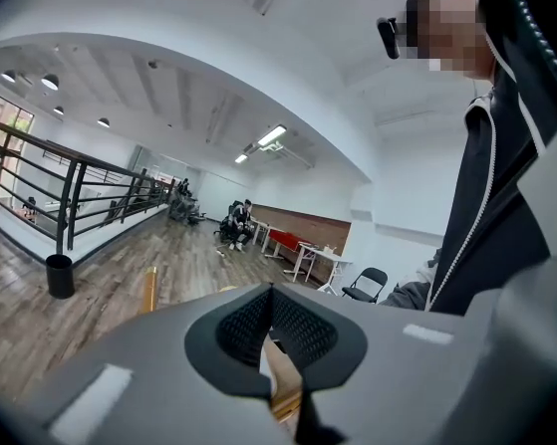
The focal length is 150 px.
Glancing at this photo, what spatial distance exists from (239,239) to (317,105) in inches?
121.63

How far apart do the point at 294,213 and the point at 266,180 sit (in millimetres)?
2368

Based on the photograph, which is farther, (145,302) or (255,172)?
(255,172)

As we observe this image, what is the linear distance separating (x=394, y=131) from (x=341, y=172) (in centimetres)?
140.8

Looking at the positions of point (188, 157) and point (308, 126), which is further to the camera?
point (188, 157)

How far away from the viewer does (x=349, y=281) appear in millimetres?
2382

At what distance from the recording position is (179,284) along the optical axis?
4.655ft

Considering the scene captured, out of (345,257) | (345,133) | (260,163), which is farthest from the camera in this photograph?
(260,163)

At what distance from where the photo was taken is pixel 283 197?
187.69 inches

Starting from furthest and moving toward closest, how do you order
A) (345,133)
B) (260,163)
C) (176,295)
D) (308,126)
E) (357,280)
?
(260,163), (357,280), (345,133), (308,126), (176,295)

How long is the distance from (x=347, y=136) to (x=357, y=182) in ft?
3.673

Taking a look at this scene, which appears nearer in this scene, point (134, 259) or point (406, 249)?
point (134, 259)

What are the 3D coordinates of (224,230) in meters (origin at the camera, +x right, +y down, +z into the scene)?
(-1.523, 0.239, 4.092)

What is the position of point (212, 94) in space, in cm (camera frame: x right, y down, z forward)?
(-158.9, -315.8, 272.5)

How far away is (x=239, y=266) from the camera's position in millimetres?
2633

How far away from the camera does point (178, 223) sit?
3781mm

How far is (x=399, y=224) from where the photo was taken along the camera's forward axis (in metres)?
1.968

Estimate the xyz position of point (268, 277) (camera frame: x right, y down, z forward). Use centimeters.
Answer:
(-17.2, 99.3, 263.6)

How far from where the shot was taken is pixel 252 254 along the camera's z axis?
367.0 cm

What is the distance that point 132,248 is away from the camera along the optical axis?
5.002 feet

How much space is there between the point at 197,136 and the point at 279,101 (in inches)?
202.51

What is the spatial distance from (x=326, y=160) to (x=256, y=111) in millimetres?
2180

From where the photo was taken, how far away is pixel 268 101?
1.220 meters
